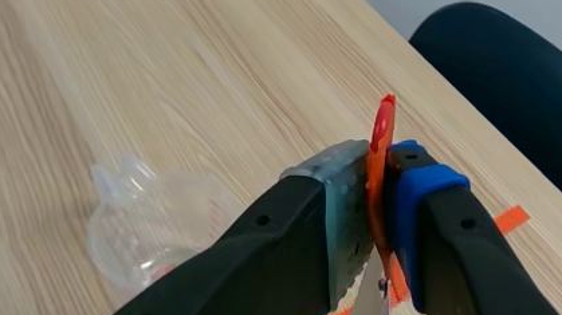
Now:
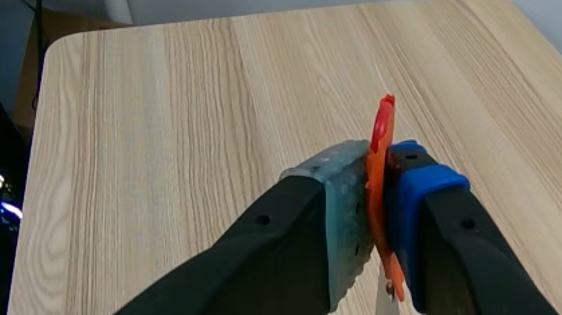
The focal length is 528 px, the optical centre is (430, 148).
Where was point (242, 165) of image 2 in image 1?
[10, 59]
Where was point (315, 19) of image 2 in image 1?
out of view
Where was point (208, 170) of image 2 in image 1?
out of view
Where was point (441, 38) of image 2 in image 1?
out of view
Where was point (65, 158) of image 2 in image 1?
out of view
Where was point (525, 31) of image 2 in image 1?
out of view
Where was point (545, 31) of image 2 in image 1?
out of view
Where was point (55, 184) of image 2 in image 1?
out of view
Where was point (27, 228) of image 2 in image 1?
out of view
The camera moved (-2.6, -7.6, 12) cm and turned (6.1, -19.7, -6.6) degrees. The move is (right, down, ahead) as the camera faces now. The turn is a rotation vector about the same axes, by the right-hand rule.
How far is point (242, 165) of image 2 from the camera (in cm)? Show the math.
In image 1: (10, 59)
Lens distortion: too large to triangulate
Depth by eye ~ 49.0 cm
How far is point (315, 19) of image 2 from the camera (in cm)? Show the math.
In image 1: out of view, so can't triangulate
Depth by eye ~ 67.4 cm
